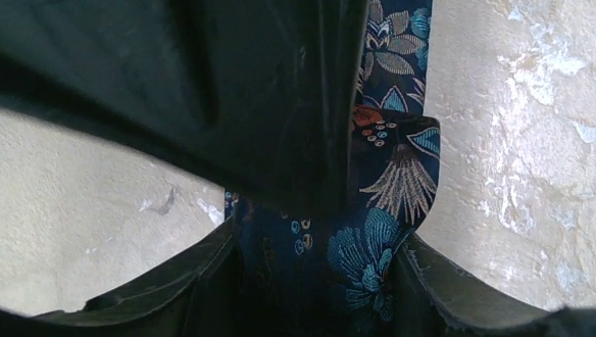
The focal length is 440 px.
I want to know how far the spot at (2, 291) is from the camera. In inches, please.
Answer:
I'd estimate 7.2 inches.
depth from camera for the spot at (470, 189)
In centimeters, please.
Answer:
Somewhere near 15.8 centimeters.
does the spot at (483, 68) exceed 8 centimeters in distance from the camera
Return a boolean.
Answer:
true
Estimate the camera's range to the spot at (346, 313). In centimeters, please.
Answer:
The spot at (346, 313) sits about 10.3 centimeters away.
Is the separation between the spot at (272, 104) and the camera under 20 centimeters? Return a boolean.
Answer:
true
